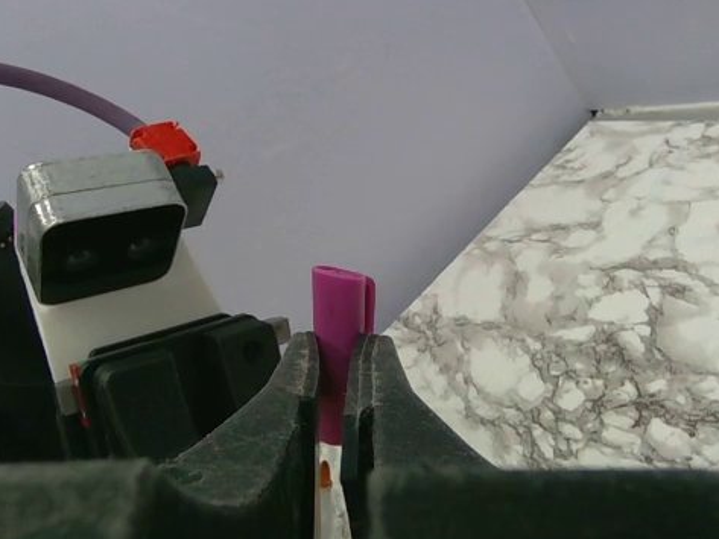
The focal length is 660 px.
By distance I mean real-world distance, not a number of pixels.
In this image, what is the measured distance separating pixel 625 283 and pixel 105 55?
0.537 m

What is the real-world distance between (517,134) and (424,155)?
5.51 inches

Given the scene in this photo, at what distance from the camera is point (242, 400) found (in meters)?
0.204

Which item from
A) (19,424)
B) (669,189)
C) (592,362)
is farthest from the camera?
(669,189)

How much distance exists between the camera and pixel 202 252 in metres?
0.718

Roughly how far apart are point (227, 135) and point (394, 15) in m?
0.241

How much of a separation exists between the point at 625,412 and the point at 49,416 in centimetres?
39.3

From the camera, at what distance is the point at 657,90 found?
2.524 ft

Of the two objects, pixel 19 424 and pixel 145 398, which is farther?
pixel 19 424

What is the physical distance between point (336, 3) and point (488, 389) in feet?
1.473

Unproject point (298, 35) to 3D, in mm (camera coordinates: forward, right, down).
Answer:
(719, -66, -255)

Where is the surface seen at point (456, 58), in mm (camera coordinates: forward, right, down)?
(799, 119, -258)

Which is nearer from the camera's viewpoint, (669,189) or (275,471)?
(275,471)

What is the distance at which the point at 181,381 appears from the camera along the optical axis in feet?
0.662

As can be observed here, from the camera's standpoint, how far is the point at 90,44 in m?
0.640

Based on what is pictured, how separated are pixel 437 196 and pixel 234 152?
25.7 cm

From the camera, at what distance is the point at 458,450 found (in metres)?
0.082

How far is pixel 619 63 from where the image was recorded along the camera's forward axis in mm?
784

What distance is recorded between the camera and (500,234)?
2.527 feet

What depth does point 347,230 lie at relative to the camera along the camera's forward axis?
0.779 meters

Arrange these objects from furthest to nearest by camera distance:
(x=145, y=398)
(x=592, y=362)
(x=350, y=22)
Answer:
(x=350, y=22)
(x=592, y=362)
(x=145, y=398)

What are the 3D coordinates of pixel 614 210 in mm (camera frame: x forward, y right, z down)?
(665, 261, -60)

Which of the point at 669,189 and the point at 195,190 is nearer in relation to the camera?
the point at 195,190
